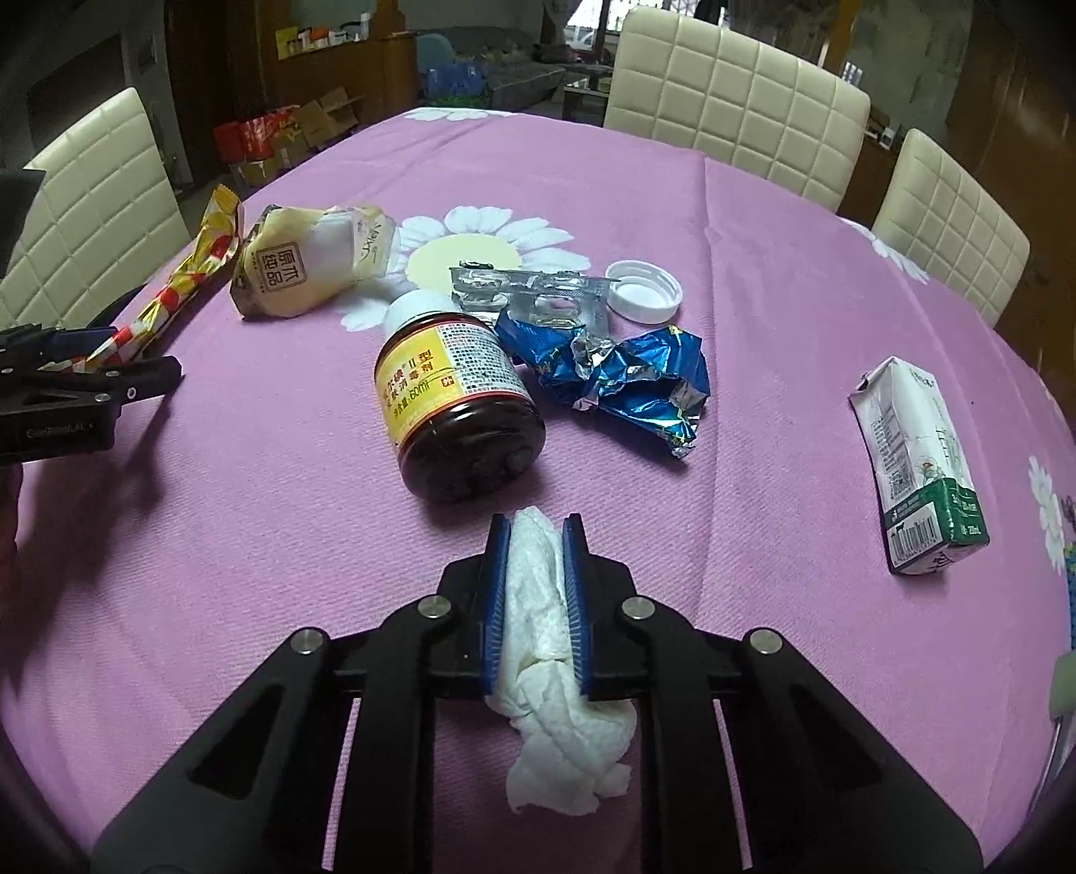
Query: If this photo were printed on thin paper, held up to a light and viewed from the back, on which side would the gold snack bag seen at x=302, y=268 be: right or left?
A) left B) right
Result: B
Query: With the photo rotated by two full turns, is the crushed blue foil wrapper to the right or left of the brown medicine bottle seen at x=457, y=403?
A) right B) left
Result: A
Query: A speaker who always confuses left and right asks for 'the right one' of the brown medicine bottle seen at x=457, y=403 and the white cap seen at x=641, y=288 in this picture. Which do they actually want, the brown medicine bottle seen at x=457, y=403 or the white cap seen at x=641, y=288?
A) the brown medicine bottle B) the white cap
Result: A
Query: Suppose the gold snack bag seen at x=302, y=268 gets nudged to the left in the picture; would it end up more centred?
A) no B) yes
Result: A
